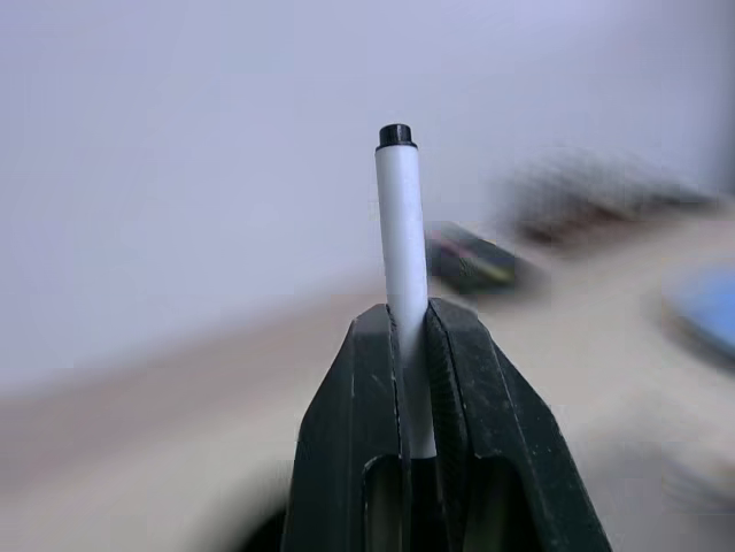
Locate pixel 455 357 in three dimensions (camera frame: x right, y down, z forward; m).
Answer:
(0.014, 0.013, 0.073)

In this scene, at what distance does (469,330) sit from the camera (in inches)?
3.14

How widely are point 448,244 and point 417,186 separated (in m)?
0.581

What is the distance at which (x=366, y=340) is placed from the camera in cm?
7.9

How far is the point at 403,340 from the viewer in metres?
0.093

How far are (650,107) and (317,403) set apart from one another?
0.998 meters

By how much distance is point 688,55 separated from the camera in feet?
2.762

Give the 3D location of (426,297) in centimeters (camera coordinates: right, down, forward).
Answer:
(1.2, 0.4, 9.7)

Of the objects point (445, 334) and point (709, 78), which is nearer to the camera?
point (445, 334)

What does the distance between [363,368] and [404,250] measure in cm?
3.2

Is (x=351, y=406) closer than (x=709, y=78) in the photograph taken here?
Yes

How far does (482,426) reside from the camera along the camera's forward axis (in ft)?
0.199

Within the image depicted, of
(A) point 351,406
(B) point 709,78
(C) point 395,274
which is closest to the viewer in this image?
(A) point 351,406

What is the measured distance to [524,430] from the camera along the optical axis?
0.202ft

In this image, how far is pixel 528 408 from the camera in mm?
65

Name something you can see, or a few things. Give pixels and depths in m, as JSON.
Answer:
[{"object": "black cap", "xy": [395, 136], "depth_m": 0.098}]

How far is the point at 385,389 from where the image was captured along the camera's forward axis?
0.218 feet

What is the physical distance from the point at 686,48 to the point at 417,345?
3.404 feet
